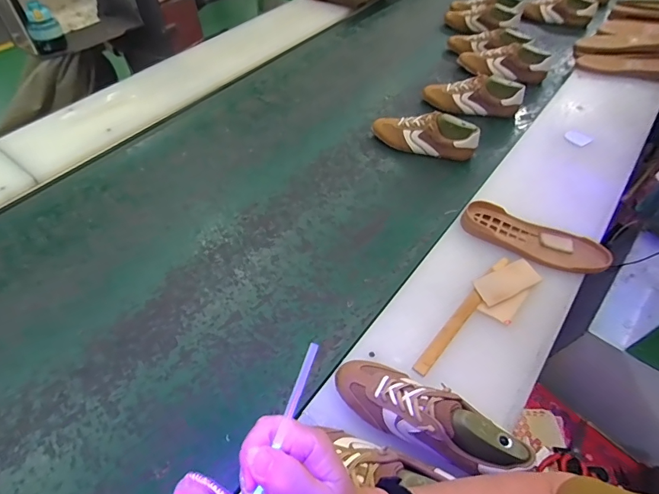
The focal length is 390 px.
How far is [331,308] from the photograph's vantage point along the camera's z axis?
74.3 cm

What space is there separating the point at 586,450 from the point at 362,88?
3.761 feet

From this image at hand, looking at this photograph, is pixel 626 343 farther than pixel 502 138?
No

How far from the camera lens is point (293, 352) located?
674 millimetres

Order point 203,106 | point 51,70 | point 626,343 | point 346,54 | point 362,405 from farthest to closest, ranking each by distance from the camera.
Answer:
point 51,70, point 346,54, point 203,106, point 626,343, point 362,405

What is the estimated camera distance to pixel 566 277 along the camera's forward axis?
75.8 cm

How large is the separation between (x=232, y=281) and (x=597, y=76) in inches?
52.28

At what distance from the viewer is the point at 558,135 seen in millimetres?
1082

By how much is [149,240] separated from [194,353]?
309 mm

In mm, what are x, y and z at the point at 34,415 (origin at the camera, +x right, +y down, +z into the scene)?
(-480, 274, 588)

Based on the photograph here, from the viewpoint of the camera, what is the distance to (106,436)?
57.6 cm

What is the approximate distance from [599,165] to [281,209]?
81.9 cm

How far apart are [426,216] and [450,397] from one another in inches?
19.15

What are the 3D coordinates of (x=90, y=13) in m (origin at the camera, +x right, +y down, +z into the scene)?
(-1.001, -0.974, 1.533)

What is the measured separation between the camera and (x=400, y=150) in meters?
1.083

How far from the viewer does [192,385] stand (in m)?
0.638

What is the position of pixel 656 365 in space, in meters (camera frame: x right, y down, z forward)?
(0.585, 0.214, 0.749)

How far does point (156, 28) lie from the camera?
5.070 feet

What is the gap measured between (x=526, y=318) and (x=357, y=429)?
13.54 inches

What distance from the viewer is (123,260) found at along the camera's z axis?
2.613 feet

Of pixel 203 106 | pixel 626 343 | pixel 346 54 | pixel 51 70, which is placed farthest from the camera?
pixel 51 70

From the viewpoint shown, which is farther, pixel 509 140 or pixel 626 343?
pixel 509 140
